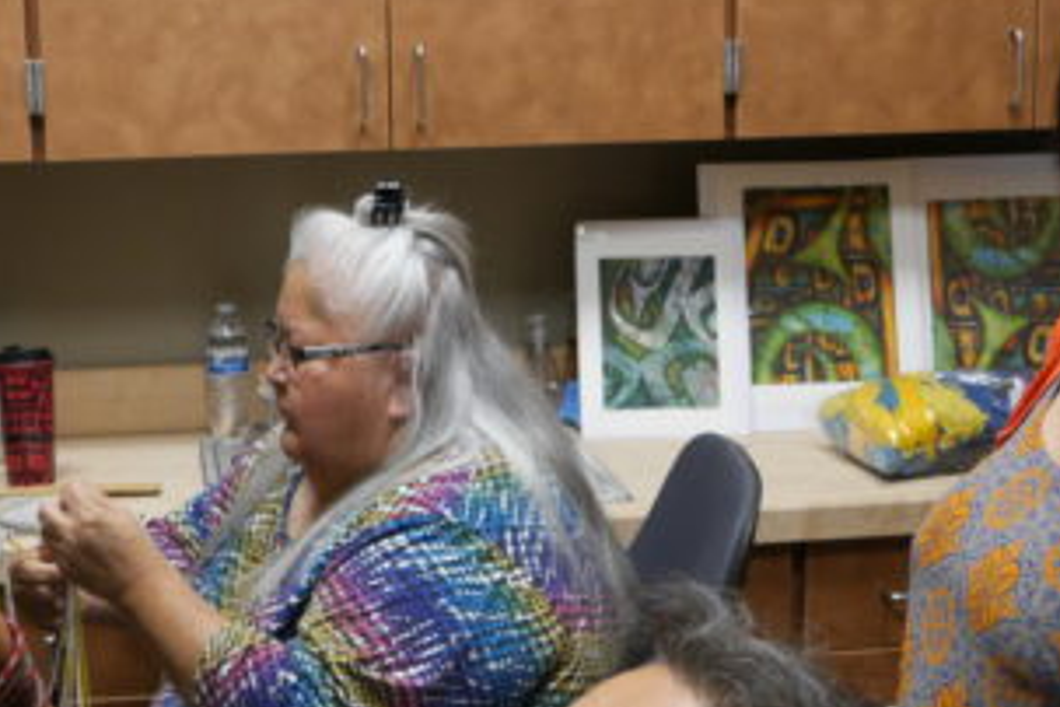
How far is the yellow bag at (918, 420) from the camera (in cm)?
241.5
